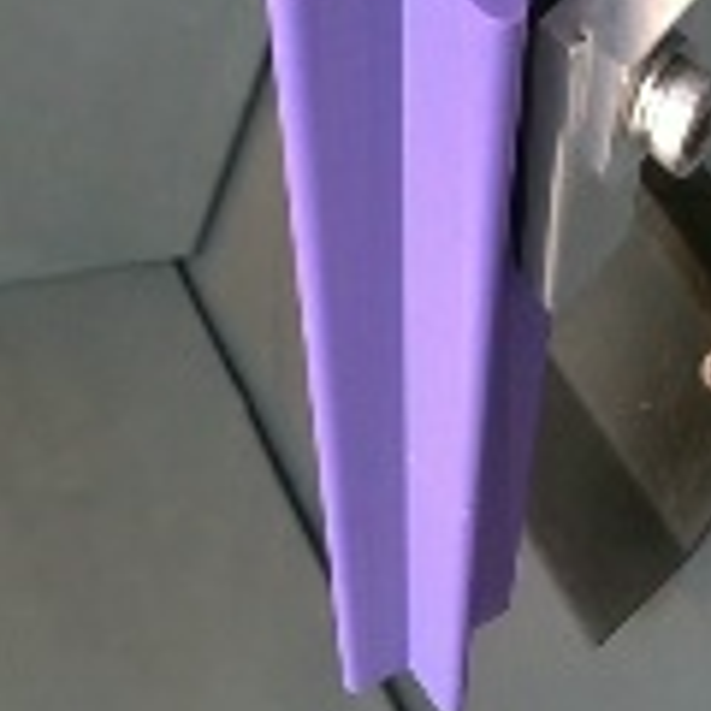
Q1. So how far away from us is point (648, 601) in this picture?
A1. Roughly 12.9 inches.

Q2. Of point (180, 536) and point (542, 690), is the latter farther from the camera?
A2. no

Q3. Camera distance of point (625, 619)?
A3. The depth is 11.9 inches.

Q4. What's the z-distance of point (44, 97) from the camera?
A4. Estimated at 19.6 inches.

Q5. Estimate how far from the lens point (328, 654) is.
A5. Approximately 17.0 inches.

